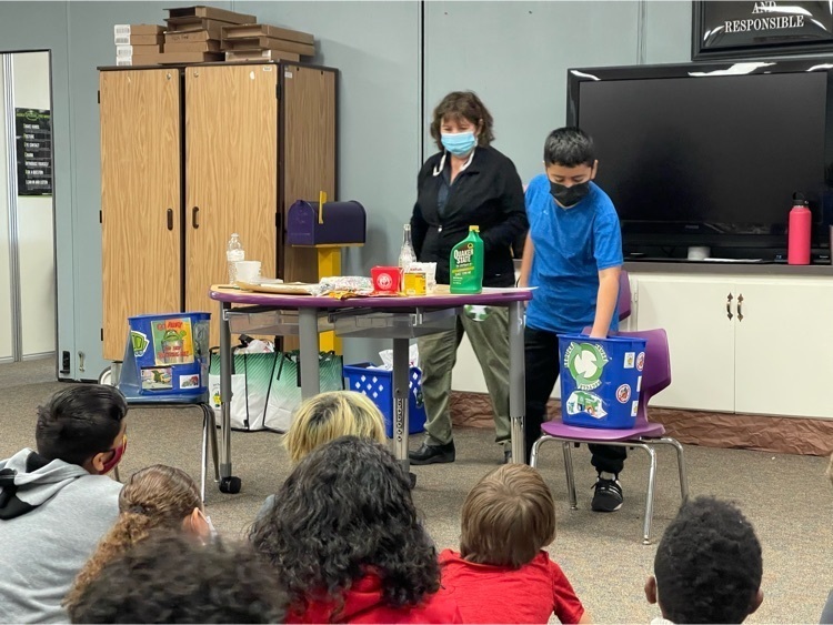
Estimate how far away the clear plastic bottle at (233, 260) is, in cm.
451.2
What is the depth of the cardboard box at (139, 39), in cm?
620.5
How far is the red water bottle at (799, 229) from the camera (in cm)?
498.4
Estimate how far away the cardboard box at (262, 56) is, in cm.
597.3
